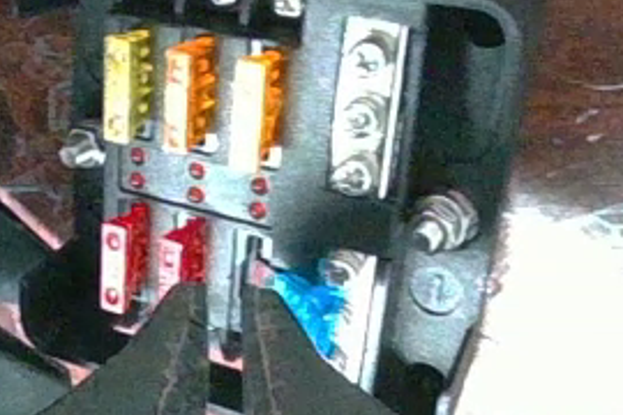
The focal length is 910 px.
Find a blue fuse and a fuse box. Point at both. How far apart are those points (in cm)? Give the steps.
Blue fuse: at (324, 298), depth ≈ 15.8 cm
Fuse box: at (294, 114), depth ≈ 15.1 cm
Difference in the image plane ≈ 3.2 cm
Depth difference = 15.8 - 15.1 = 0.7 cm
Total distance = sqrt(difference in the image plane^2 + depth difference^2) = sqrt(3.2^2 + 0.7^2) = 3.3 cm
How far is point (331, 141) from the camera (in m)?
0.149
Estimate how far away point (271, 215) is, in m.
0.159
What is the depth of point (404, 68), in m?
0.139
